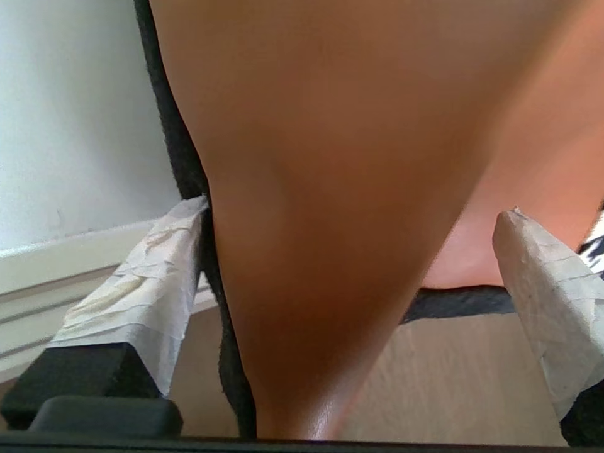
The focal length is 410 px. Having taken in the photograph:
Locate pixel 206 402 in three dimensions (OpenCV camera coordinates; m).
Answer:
(-0.165, 0.305, 0.712)

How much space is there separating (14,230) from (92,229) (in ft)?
0.302

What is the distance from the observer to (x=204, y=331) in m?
0.739

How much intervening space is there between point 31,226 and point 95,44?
304 mm

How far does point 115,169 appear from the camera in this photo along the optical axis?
2.094ft

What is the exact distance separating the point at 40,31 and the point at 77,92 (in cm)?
9.9

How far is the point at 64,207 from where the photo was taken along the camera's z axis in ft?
1.938

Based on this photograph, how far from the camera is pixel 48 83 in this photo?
611mm

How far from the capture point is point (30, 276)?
55.4 cm

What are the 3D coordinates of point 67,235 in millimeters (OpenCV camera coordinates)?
(-328, 13, 586)

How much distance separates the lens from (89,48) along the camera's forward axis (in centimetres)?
65.2

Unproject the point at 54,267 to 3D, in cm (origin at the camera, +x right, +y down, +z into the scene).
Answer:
(-33.8, 5.6, 57.1)

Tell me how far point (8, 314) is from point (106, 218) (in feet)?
0.567

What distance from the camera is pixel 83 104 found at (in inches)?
24.88

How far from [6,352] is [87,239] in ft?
0.561

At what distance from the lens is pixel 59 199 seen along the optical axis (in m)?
0.589

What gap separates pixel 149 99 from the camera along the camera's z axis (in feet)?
2.256
